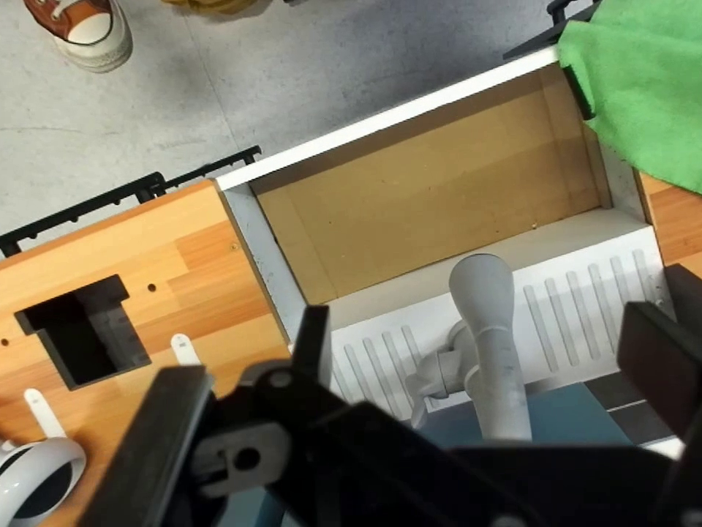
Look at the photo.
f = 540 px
**Question:** Where in the image can you see the tap nozzle? Answer in JSON.
**Answer:** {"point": [499, 352]}

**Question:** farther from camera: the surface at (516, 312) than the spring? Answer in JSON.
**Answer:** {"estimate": null}

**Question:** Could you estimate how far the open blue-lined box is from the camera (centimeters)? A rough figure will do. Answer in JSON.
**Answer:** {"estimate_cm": null}

**Question:** What's the distance to the surface at (239, 268) from the camera position (centimeters)? A rough figure will do. Answer in JSON.
**Answer:** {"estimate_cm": 49}

